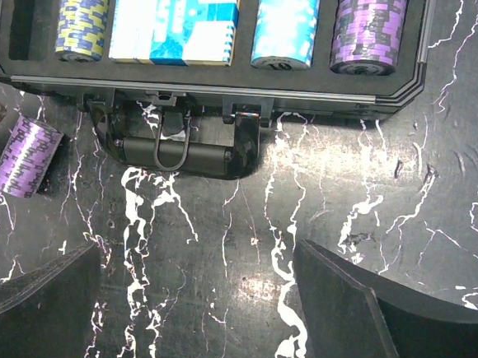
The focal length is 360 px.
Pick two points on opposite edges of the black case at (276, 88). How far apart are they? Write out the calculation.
True size ≈ 31.8 cm
Opposite edges: (20, 88), (422, 88)
Size in pixels = 422 − 20 = 402 px
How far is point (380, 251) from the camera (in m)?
0.269
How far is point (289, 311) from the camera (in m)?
0.287
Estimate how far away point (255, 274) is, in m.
0.294
